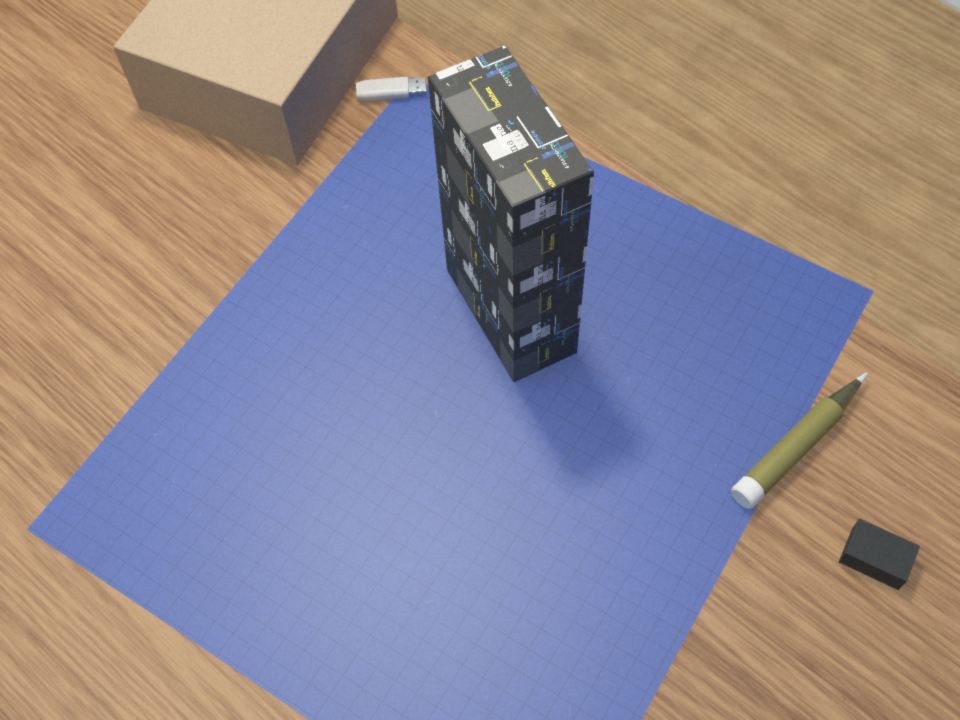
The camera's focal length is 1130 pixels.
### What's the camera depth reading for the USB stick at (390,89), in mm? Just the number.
781

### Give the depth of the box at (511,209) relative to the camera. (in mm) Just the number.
527

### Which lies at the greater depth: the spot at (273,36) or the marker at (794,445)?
spot at (273,36)

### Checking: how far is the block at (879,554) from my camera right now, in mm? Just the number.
606

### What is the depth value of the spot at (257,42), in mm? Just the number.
736

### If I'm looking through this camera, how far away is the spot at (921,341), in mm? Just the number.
1391

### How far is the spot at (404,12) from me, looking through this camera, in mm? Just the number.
1684

